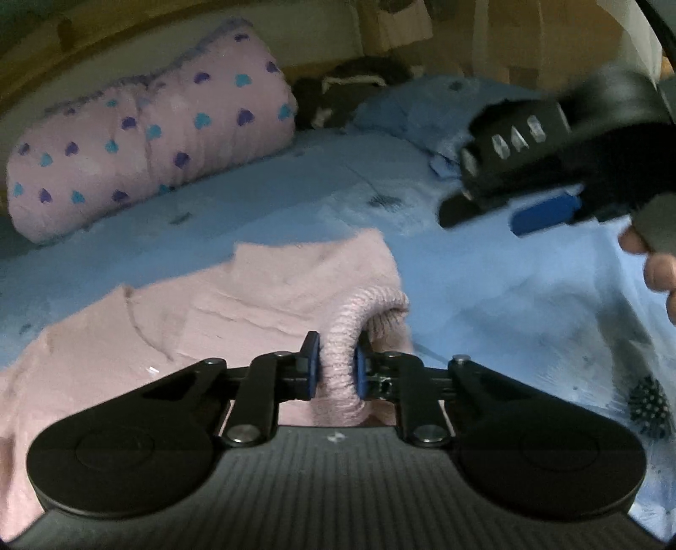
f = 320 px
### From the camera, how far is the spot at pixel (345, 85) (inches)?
40.4 in

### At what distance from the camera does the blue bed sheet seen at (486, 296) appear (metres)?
0.242 m

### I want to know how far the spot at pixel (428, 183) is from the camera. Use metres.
0.463 m

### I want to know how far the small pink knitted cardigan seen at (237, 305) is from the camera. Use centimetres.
25.0 cm

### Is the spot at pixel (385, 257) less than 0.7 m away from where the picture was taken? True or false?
True

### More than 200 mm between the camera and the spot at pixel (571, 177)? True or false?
False

